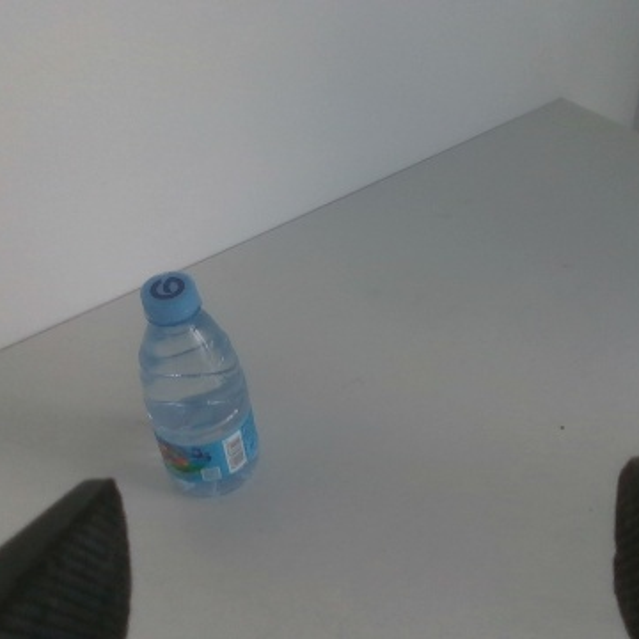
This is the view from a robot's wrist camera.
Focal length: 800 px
Query: Fingertips to the bottle seen at (x=197, y=400): how far?
Result: 38.2 cm
